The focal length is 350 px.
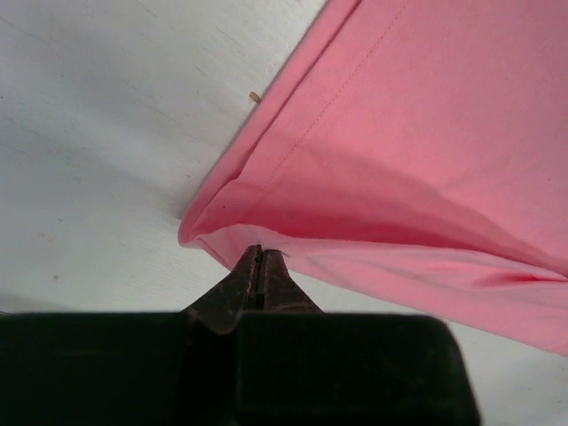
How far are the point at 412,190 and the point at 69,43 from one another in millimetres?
189

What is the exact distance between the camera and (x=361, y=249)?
0.219 meters

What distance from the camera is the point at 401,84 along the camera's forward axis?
171mm

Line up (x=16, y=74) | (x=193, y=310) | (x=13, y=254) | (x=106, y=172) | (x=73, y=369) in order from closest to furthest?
(x=73, y=369)
(x=193, y=310)
(x=16, y=74)
(x=106, y=172)
(x=13, y=254)

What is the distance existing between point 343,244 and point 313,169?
2.19 inches

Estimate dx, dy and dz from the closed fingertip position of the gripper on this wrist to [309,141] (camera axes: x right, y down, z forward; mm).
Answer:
(22, -55, 31)

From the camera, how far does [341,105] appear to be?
0.563ft

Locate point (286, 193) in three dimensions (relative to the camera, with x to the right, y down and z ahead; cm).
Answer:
(0.5, -1.3, 19.8)

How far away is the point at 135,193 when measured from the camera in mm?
187

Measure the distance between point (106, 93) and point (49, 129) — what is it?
0.033 m

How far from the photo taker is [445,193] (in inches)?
8.55

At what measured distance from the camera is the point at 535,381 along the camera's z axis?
434 millimetres

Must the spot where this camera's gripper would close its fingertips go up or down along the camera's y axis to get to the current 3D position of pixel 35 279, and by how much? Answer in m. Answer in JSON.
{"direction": "down", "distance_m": 0.022}

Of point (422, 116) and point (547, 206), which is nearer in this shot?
point (422, 116)

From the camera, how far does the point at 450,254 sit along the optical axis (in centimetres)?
23.2

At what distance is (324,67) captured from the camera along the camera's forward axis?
0.523ft

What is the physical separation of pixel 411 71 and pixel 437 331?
0.538 ft

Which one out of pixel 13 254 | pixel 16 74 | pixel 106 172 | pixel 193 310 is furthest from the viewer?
pixel 13 254

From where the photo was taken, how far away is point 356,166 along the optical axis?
195 millimetres

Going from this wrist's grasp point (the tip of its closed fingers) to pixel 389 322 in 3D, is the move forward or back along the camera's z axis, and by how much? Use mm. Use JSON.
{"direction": "back", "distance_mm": 115}

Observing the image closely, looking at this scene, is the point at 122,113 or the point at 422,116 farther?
the point at 422,116

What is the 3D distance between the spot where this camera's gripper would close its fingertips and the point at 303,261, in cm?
7.9

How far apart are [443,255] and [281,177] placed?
0.125 metres

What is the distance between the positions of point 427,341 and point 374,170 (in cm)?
17.5

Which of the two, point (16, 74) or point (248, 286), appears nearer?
point (248, 286)

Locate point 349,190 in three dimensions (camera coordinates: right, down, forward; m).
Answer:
(0.042, -0.015, 0.204)

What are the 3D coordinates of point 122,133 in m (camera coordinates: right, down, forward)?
(-0.074, -0.040, 0.166)
